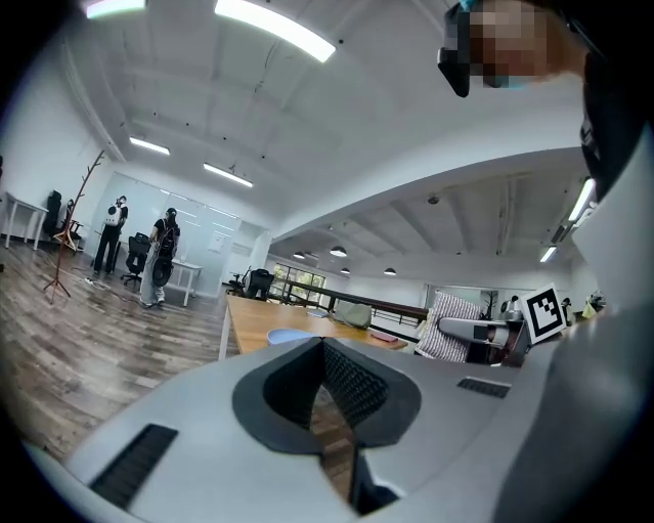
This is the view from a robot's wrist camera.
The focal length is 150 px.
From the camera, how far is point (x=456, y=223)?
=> 11.9 ft.
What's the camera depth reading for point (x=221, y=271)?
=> 12.0 ft.
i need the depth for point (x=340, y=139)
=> 8.2 ft.
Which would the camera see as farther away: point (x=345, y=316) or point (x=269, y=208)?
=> Point (x=269, y=208).
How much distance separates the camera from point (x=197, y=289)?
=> 10.6 ft.
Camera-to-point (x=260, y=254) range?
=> 14.9 ft.
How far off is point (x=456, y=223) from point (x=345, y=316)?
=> 15.2 ft.
